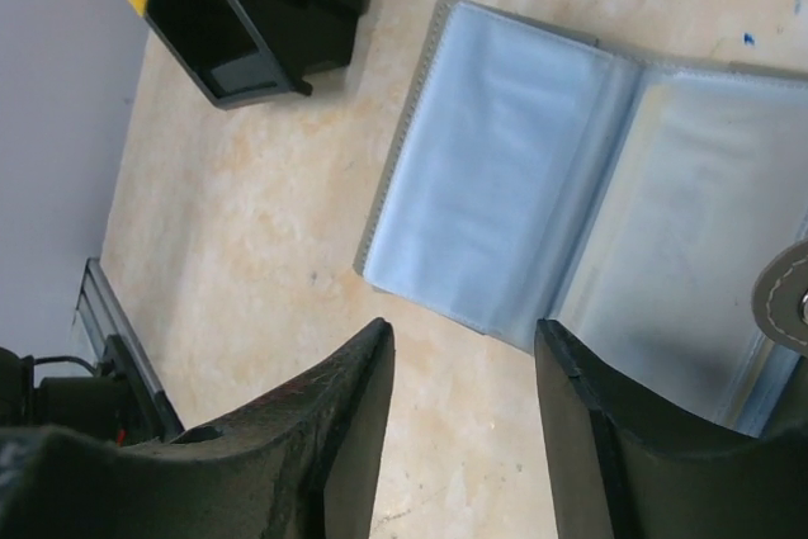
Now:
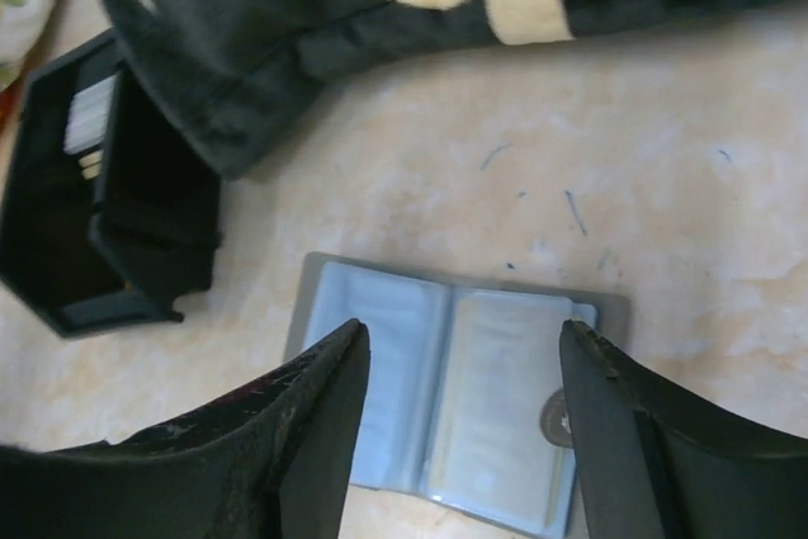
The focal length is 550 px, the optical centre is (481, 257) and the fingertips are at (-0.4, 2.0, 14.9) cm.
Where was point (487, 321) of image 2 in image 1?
[688, 123]
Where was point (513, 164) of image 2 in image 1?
out of view
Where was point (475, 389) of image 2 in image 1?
[641, 226]
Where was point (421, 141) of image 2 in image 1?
out of view
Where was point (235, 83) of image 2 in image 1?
out of view
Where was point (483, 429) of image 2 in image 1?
[641, 287]
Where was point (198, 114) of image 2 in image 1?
out of view
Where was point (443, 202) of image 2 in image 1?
out of view
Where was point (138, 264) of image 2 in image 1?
[266, 17]
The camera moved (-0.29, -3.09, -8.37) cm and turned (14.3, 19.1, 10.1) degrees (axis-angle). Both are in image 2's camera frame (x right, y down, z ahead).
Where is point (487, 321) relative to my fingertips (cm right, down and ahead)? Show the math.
Same point in image 1: (688, 123)
Lens distortion: small
With the camera's turn undone = (688, 123) rotated by (-14.3, -19.1, -10.1) degrees = (480, 251)
Parallax in y = 251 - 321 = -70 px
Pixels from centre = 251 - 257 = -6 px
Depth = (focal length · move down - pixels from centre · move ahead) / parallax = (550 · (-3.09) - (-6) · (-8.37)) / (-70) = (-1699.5 - 50.22) / (-70) = -1749.72 / (-70) = 25.0 cm
Right of the camera = (x - centre x) · depth / focal length = (487 - 481) · 25.0 / 550 = 0.3 cm
Down from the camera = (y - centre y) · depth / focal length = (321 - 257) · 25.0 / 550 = 2.9 cm
From the fingertips = (right, down, depth) - fingertips = (0.3, 2.9, 25.0) - (-0.4, 2.0, 14.9) = (0.7, 0.9, 10.1) cm
Between the fingers? no
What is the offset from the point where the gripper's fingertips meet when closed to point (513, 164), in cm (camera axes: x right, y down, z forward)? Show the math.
Same point in image 1: out of view, so can't triangulate
Depth by eye ≈ 27.1 cm
Right of the camera = (x - centre x) · depth / focal length = (513 - 481) · 27.1 / 550 = 1.6 cm
Down from the camera = (y - centre y) · depth / focal length = (164 - 257) · 27.1 / 550 = -4.6 cm
From the fingertips = (right, down, depth) - fingertips = (1.6, -4.6, 27.1) - (-0.4, 2.0, 14.9) = (2.0, -6.6, 12.2) cm
Between the fingers? no
